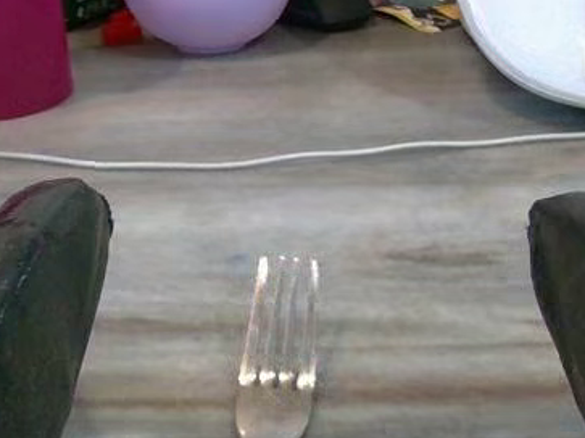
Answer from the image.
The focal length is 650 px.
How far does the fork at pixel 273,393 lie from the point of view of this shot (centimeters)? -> Seen from the camera, the fork at pixel 273,393 lies at a depth of 21 cm.
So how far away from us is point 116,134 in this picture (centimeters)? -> From where the picture was taken, point 116,134 is about 38 cm away.
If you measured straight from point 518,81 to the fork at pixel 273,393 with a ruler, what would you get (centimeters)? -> The segment joining point 518,81 and the fork at pixel 273,393 has a length of 25 cm.
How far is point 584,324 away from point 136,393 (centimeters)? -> Measured point to point, point 584,324 and point 136,393 are 16 cm apart.
